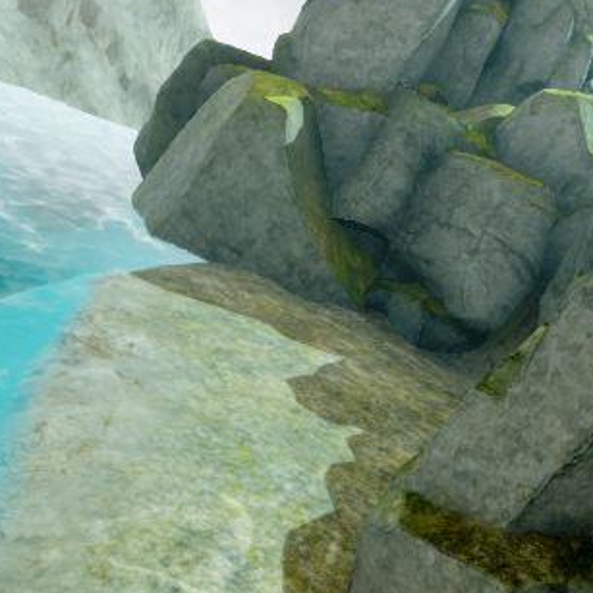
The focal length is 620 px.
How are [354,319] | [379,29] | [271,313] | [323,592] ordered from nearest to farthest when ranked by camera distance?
[323,592], [271,313], [354,319], [379,29]

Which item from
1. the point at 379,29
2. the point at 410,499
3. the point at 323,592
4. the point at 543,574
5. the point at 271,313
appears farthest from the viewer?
the point at 379,29

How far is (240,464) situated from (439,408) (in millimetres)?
7215

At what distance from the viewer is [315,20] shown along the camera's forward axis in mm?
21754

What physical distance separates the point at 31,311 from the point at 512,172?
1405 centimetres

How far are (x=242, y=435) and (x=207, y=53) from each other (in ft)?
66.4

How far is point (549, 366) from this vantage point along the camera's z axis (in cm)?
490

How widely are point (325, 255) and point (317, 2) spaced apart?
8.81m

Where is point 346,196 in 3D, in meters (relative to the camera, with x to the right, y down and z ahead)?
(1.75, -3.15, 20.85)

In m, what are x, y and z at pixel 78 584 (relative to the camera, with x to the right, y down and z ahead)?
(-1.91, 2.56, 5.36)

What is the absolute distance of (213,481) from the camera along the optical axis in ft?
24.8

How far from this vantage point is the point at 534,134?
19.4 metres

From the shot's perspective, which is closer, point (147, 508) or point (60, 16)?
point (147, 508)

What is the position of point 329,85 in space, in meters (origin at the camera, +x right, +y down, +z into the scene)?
(1.24, -6.86, 21.91)

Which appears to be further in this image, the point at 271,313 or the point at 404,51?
the point at 404,51

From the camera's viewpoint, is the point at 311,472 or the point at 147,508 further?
the point at 311,472

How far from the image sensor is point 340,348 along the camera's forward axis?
613 inches

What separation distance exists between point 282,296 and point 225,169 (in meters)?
4.25

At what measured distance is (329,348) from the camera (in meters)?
15.2

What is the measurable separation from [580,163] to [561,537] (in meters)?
17.0

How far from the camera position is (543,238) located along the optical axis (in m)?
18.8

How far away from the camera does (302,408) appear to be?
1095 cm

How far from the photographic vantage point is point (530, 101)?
1995 centimetres
